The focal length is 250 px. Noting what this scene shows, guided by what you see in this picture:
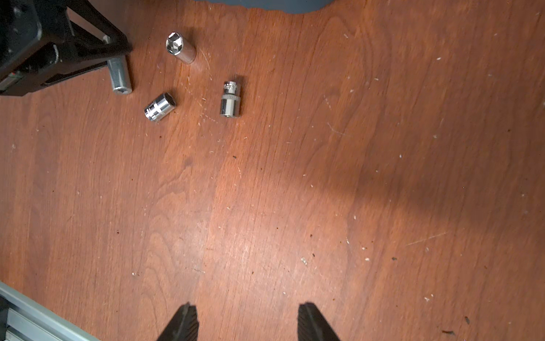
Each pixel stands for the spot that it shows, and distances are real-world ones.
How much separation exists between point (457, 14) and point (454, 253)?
0.15 meters

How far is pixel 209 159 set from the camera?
0.21 metres

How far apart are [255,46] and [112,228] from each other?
215mm

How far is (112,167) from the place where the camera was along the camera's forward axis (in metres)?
0.24

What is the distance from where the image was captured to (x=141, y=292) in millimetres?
234

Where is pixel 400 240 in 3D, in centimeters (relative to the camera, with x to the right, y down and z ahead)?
(9.1, 4.7, 18.4)

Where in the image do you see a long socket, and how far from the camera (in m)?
[119, 75], 0.218 m

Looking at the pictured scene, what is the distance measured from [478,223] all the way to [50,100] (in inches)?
15.80

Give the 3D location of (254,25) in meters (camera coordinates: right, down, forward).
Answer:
(-0.016, -0.108, 0.202)

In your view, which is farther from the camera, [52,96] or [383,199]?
[52,96]

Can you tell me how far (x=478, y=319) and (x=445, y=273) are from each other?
1.34 inches

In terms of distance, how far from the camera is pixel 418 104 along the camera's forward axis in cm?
18.0

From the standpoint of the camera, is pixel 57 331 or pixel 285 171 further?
pixel 57 331

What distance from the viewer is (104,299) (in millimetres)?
244

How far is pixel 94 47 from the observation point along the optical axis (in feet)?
0.61

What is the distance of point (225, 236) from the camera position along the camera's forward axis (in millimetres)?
212

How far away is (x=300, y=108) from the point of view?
196mm

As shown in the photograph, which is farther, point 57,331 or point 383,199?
point 57,331
